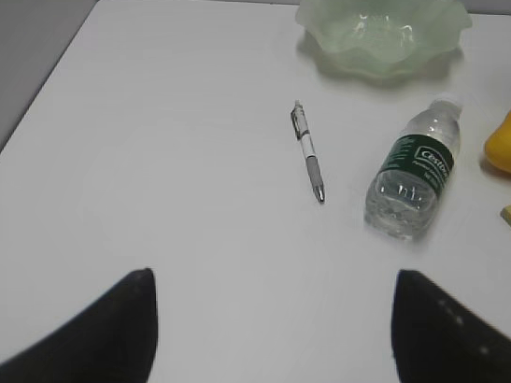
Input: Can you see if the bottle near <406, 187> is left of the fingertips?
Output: No.
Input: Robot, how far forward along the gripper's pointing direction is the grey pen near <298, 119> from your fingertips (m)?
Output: 0.403 metres.
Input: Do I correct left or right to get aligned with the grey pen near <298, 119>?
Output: Right.
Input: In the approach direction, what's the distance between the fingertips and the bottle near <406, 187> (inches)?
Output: 10.3 inches.
